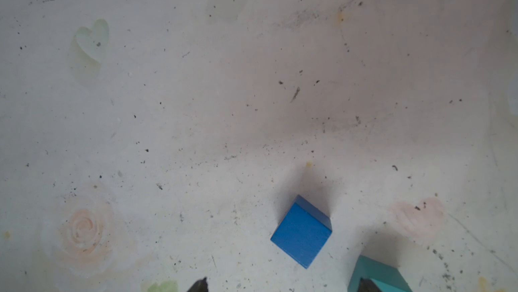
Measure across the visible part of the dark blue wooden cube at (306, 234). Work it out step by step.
Physical size: about 3.0 cm
Edges: (283, 218), (322, 246)
Apparent size = sqrt((322 - 283)^2 + (246 - 218)^2) = 48 px
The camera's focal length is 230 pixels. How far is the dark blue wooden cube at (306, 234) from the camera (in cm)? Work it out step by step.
Distance from the camera = focal length * physical size / apparent size = 230 * 3.0 / 48 = 14.4 cm
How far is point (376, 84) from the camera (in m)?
0.16
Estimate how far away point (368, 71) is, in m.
0.16
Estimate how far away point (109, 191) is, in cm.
19.9
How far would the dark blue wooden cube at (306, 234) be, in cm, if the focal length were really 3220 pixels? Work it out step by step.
Distance from the camera = focal length * physical size / apparent size = 3220 * 3.0 / 48 = 201.2 cm
